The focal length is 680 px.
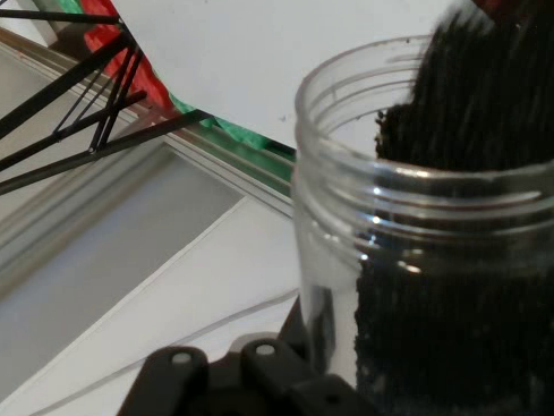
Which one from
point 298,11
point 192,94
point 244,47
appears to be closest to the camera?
point 298,11

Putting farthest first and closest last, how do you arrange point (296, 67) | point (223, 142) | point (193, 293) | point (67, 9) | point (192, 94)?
1. point (67, 9)
2. point (223, 142)
3. point (193, 293)
4. point (192, 94)
5. point (296, 67)

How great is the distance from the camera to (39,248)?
1.11 m

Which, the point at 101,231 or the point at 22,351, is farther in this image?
the point at 101,231

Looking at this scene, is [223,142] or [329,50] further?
[223,142]

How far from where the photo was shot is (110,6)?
1.03 m

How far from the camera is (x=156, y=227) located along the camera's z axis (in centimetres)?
105.2

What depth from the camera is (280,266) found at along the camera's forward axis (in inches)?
33.91

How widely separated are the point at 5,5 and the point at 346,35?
1099 millimetres

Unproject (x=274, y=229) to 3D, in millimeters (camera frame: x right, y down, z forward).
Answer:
(-3, 29, 920)

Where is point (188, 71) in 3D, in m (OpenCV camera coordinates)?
(-0.098, -0.152, 0.761)

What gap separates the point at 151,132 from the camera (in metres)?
0.87

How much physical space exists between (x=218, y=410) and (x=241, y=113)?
61.1cm

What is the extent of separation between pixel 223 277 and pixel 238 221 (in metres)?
0.10

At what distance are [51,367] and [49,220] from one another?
11.83 inches

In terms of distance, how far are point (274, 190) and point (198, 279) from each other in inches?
6.43

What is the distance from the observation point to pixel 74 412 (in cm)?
82.8

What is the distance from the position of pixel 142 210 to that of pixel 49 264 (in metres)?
0.17

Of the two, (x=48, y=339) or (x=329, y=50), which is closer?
(x=329, y=50)

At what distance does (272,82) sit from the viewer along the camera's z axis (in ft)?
1.95

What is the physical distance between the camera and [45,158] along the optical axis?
1.35 metres

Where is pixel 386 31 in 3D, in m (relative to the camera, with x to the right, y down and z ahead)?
(0.065, -0.106, 0.407)

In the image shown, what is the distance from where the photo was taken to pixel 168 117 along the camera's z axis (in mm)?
1159
